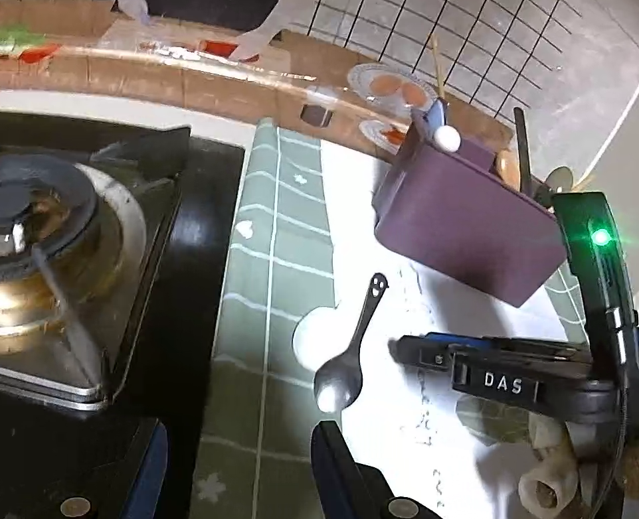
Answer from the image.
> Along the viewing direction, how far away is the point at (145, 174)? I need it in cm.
27.8 cm
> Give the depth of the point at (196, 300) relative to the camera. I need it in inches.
9.3 in
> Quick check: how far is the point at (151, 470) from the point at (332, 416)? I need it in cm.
15.0 cm
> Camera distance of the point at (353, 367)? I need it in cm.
25.2 cm
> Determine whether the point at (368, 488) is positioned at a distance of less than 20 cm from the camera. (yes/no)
Yes
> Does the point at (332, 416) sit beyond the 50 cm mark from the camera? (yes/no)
No
